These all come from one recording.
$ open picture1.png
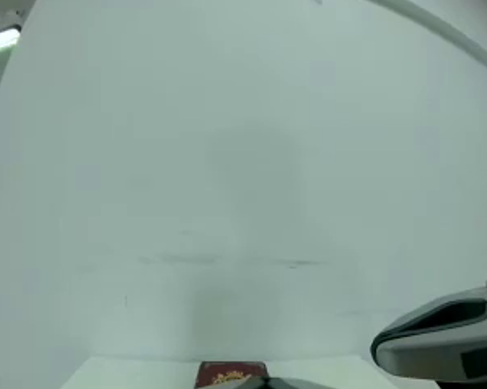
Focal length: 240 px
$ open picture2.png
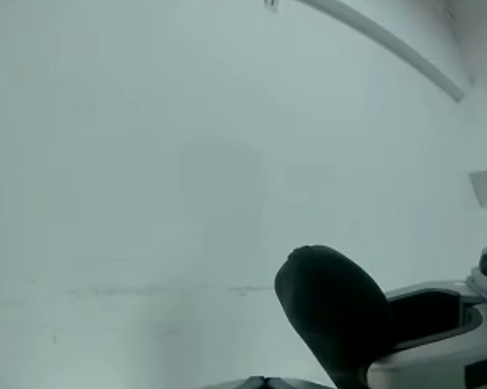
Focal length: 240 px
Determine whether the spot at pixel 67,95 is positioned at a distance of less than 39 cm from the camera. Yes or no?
No.
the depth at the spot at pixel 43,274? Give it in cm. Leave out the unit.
42.9
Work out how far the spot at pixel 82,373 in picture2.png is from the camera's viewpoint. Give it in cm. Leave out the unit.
39.5
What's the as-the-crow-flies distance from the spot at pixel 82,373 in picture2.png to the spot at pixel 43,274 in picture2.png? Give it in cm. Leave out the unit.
23.6
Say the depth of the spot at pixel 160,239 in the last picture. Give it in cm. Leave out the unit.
52.2
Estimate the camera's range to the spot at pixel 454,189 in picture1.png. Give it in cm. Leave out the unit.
73.8
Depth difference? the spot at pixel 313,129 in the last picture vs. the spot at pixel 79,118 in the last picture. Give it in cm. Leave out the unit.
19.5
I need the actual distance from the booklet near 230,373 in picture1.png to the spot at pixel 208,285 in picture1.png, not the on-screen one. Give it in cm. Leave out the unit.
22.5
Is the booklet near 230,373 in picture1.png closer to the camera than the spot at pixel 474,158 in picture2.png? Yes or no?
Yes.
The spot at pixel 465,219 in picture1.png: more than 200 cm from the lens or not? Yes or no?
No.
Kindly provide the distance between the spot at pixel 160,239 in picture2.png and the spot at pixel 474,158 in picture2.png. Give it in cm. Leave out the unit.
165.7
